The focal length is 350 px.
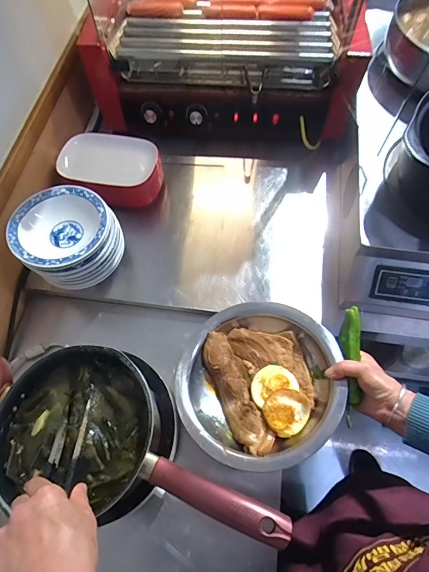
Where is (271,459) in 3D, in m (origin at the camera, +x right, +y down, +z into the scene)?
(0.079, 0.243, 0.488)

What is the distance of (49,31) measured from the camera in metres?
0.723

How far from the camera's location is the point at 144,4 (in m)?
0.795

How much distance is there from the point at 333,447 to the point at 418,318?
2.659ft

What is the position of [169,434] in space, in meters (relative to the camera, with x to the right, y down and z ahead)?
(-0.070, 0.232, 0.544)

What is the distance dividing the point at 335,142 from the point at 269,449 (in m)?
0.647

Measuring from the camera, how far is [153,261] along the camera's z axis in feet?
2.552

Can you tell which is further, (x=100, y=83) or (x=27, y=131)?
(x=100, y=83)

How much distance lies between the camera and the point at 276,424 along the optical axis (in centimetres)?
53.0

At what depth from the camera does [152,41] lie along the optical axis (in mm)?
738

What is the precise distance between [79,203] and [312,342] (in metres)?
0.471

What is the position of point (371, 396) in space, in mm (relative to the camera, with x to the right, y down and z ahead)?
(225, 158, 499)

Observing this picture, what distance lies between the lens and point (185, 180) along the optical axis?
85.1cm

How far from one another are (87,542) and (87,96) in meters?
0.878

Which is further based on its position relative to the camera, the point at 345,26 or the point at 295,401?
the point at 345,26

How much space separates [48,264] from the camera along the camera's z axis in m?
0.557

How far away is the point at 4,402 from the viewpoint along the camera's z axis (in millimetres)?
474

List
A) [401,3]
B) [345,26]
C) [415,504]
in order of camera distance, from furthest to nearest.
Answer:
1. [401,3]
2. [345,26]
3. [415,504]

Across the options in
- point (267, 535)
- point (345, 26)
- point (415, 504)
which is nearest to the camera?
point (267, 535)

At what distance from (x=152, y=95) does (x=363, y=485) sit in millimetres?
927

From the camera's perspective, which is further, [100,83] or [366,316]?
[100,83]

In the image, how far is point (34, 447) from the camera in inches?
18.68

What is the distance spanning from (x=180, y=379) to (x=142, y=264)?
0.283 metres
